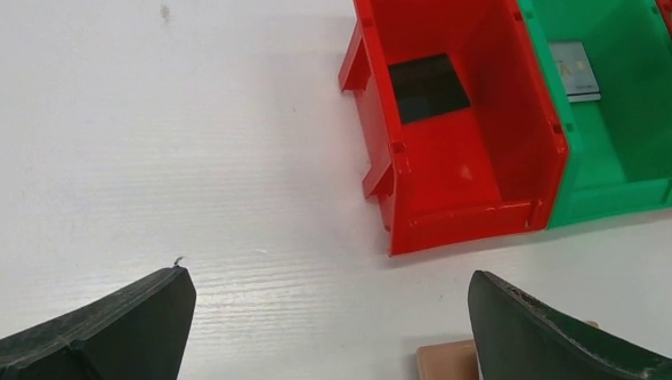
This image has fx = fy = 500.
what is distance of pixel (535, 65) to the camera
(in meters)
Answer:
about 0.342 m
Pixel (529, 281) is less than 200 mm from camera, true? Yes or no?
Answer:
no
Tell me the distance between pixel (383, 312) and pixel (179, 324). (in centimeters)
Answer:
about 22.2 cm
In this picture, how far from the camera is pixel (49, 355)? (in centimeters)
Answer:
about 8.0 cm
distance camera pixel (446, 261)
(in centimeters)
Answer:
about 36.2 cm
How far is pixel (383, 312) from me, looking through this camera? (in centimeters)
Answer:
about 34.0 cm
